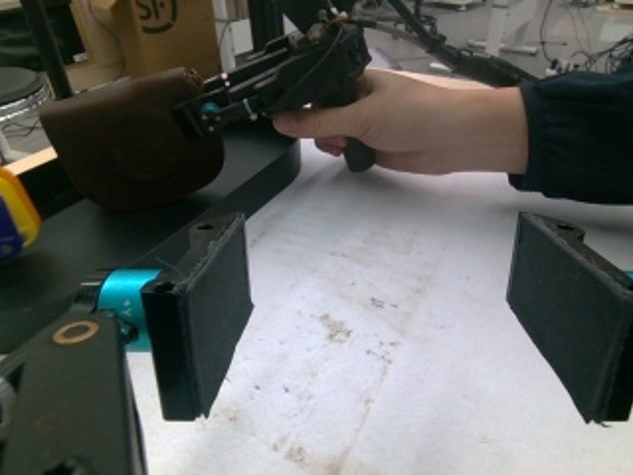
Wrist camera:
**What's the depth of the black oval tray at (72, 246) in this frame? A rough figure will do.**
0.30 meters.

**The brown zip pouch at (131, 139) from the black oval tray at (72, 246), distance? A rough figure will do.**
0.08 meters.

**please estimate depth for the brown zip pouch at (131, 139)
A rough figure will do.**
0.29 meters.

